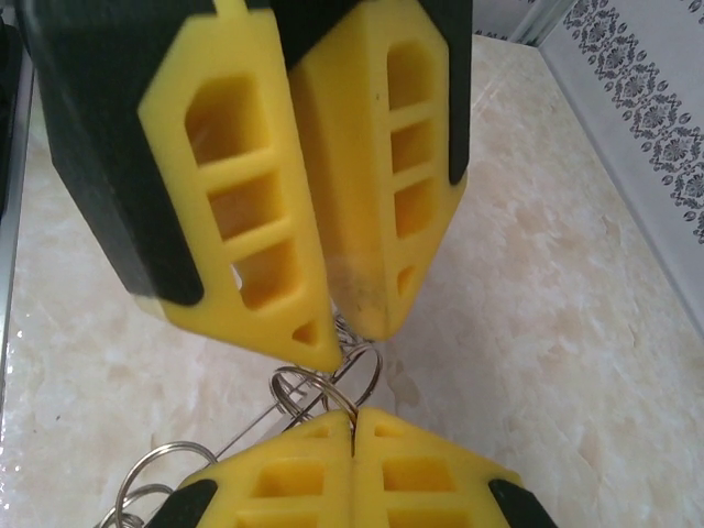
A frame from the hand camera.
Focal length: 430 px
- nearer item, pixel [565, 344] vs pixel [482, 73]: pixel [565, 344]
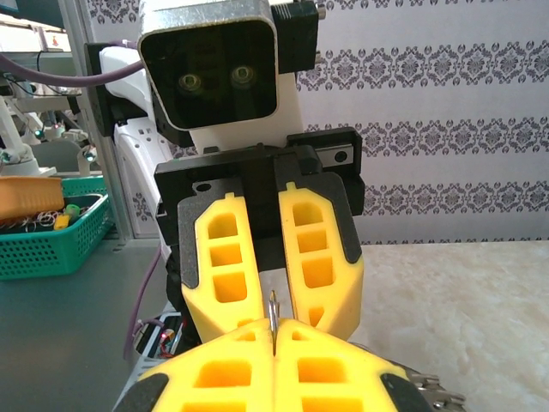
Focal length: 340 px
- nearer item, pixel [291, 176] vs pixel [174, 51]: pixel [174, 51]
